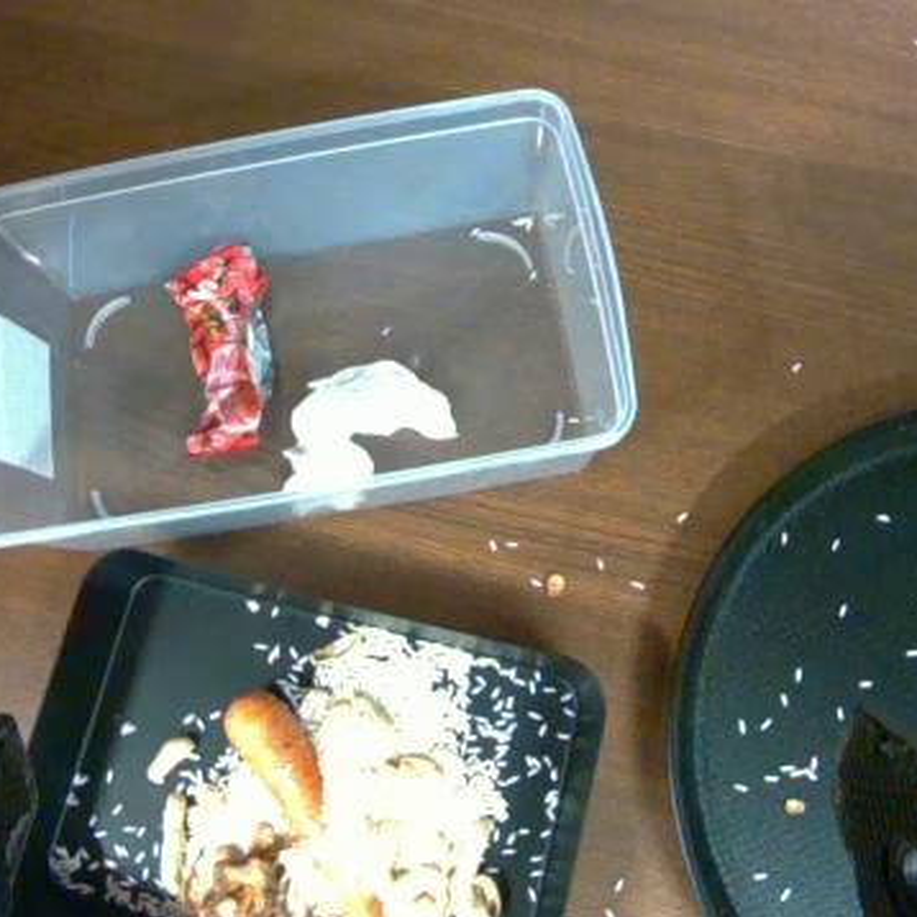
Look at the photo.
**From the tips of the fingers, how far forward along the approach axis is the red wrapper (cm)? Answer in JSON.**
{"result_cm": 40.8}

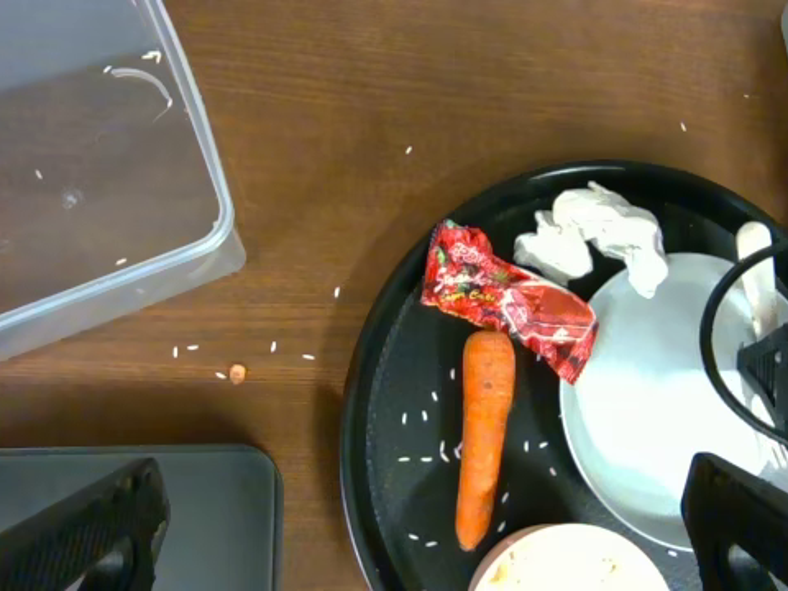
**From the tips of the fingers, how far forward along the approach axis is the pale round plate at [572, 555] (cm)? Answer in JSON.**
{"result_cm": 13.6}

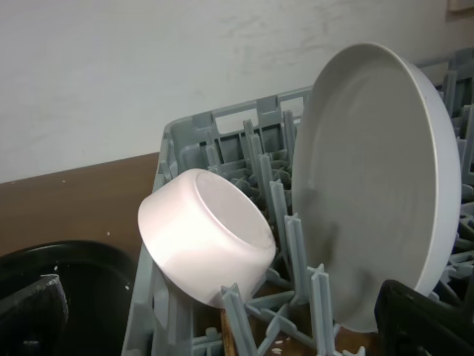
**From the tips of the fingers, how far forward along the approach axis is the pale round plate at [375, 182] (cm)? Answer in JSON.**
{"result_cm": 12.4}

